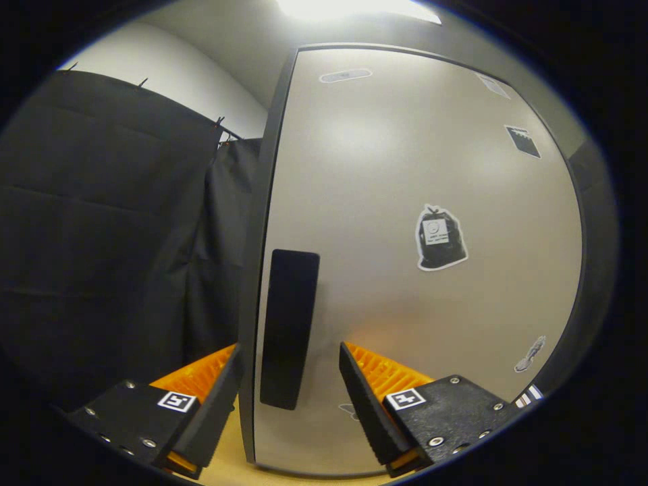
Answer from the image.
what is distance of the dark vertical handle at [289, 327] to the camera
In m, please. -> That's 0.13 meters.
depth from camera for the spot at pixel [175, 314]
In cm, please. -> Roughly 43 centimeters from the viewpoint.
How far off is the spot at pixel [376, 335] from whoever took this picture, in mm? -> Estimated at 149 millimeters.
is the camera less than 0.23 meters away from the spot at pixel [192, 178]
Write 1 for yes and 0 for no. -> 0
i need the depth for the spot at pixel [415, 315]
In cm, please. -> 14 centimeters, roughly.
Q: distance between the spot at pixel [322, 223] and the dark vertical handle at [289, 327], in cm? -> Best guess: 9 centimeters.
